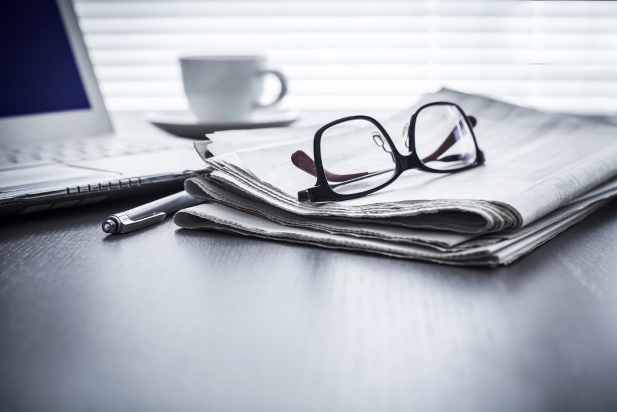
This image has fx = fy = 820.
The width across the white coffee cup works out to 6.9 centimeters.
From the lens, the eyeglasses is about 60.2 centimeters away.
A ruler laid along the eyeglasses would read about 12.7 centimeters.
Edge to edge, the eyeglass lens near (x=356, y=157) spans 5.2 centimeters.
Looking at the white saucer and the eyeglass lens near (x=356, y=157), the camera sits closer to the eyeglass lens.
